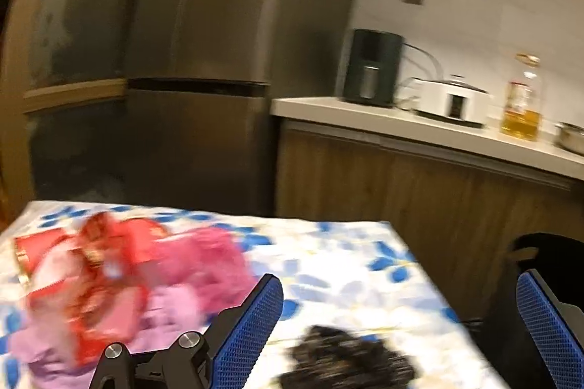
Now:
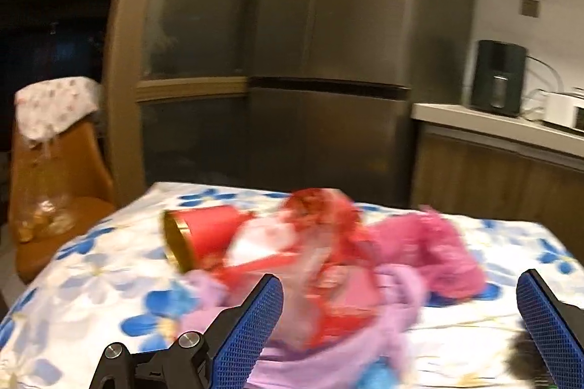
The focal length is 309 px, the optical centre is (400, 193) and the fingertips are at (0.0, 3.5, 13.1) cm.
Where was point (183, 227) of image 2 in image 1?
[21, 254]
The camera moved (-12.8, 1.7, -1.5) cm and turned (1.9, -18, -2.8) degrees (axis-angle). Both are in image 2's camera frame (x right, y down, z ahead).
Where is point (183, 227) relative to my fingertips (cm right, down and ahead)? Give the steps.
Match in image 1: (21, 254)
Lens distortion: too large to triangulate
Depth by eye ≈ 23.7 cm
Right of the camera ≈ -20.5 cm
Down from the camera ≈ 3.2 cm
Offset = (right, down, depth) − fingertips = (-20.5, 3.2, 23.7) − (0.0, 3.5, 13.1) = (-20.5, -0.3, 10.6) cm
Between the fingers? no
